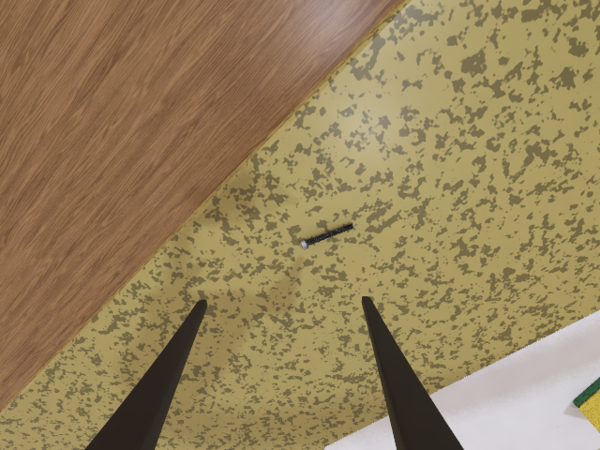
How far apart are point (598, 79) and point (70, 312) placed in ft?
4.603

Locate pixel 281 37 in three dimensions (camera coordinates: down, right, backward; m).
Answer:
(-0.456, -0.045, -0.747)

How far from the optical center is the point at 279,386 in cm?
28.4

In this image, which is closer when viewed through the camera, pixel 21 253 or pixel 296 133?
pixel 296 133

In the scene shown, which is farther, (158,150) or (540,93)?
(158,150)

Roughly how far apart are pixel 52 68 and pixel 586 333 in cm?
110.5

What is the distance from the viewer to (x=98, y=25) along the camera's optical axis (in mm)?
724

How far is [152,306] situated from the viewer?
0.239 meters

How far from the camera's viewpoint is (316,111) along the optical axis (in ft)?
0.591

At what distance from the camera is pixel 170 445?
0.318 meters

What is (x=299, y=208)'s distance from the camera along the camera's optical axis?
0.207 metres

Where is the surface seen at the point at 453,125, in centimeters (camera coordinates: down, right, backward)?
(-6.1, 9.3, -18.6)

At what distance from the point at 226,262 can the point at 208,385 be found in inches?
5.37

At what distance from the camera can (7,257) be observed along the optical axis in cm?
98.5

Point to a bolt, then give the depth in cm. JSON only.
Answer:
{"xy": [325, 236], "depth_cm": 21.1}

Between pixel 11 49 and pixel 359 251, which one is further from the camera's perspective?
pixel 11 49

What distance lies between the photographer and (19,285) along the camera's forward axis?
1.033m

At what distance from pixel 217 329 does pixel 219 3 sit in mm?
768
